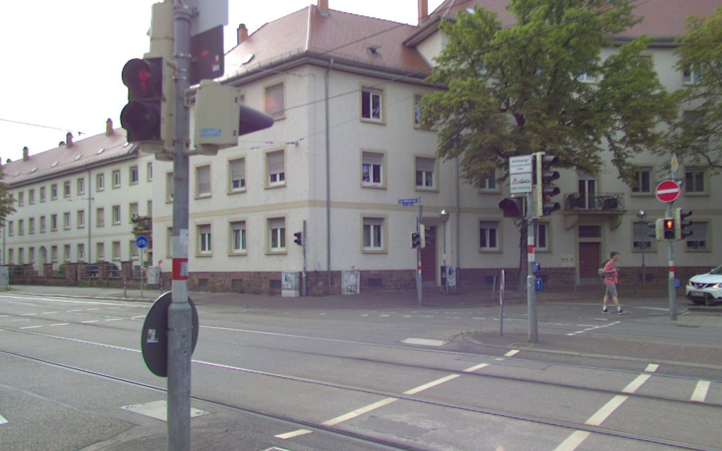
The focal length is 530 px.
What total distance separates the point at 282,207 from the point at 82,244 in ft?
105

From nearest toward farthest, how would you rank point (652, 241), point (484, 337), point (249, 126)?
point (249, 126) < point (484, 337) < point (652, 241)

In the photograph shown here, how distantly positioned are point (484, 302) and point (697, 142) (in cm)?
1813

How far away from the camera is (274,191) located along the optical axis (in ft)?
79.7

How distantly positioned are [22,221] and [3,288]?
25.0 metres

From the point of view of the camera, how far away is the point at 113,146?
48915 mm

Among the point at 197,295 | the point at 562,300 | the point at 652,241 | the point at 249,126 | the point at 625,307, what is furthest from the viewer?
the point at 652,241

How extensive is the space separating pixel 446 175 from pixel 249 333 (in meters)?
17.5

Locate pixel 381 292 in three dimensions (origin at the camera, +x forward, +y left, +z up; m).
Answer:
(24.16, -0.94, -3.01)

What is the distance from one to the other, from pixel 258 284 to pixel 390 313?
9.87m

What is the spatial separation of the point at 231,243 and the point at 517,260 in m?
14.9

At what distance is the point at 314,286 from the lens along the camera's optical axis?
74.8 ft

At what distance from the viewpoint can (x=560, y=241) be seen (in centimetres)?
2893

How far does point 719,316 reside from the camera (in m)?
15.2

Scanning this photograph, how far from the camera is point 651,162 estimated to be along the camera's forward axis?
30147 millimetres

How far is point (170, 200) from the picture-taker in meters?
29.4

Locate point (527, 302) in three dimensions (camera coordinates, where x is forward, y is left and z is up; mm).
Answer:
(21496, -6707, -3021)

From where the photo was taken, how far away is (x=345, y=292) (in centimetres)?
2327

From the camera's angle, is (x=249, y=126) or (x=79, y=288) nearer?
(x=249, y=126)

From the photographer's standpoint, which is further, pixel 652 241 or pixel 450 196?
pixel 652 241

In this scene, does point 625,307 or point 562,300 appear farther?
point 562,300

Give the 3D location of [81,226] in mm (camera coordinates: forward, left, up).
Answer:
(47843, 25742, -95)

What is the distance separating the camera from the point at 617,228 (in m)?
29.7
